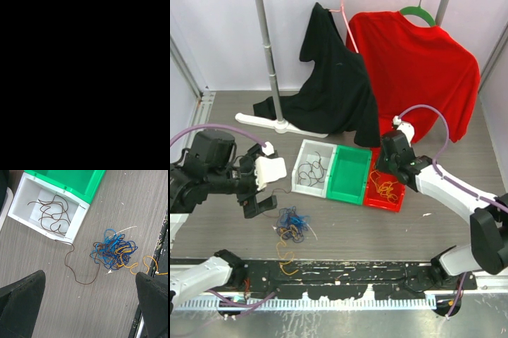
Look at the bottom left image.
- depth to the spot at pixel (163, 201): 38 centimeters
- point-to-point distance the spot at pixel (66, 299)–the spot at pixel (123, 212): 30 centimeters
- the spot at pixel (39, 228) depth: 39 centimeters
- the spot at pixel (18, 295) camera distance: 10 centimeters
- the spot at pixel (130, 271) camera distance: 41 centimeters
